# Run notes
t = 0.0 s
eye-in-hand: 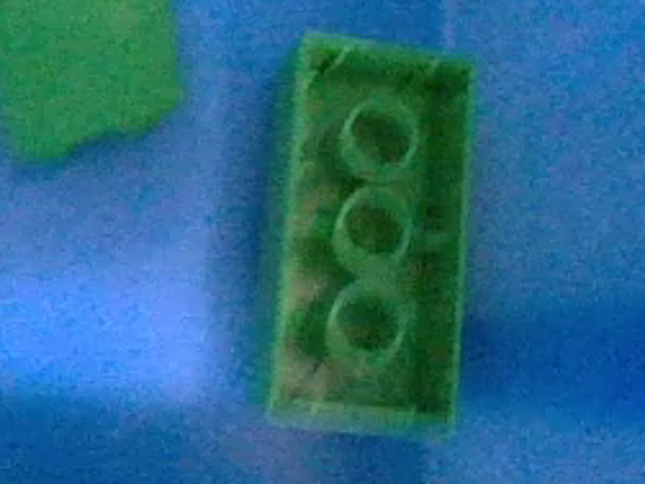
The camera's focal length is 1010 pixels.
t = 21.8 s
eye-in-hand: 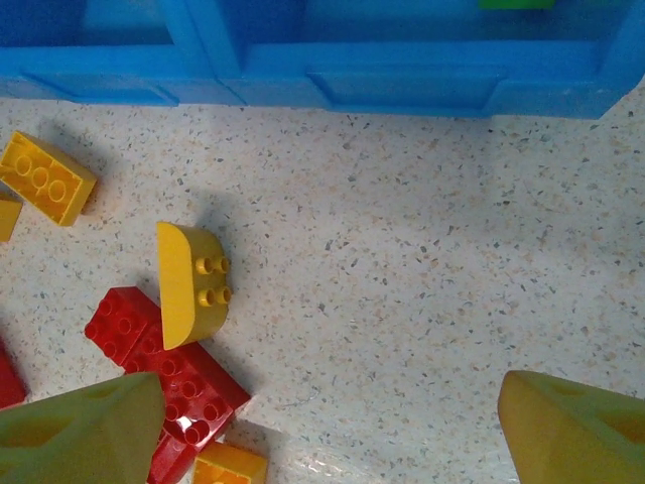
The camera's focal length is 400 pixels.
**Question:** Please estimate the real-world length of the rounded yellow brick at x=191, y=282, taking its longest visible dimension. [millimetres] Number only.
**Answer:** 58

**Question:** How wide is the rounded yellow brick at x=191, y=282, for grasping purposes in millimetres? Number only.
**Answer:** 35

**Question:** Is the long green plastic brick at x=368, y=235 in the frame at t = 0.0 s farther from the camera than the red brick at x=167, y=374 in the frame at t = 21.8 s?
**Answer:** no

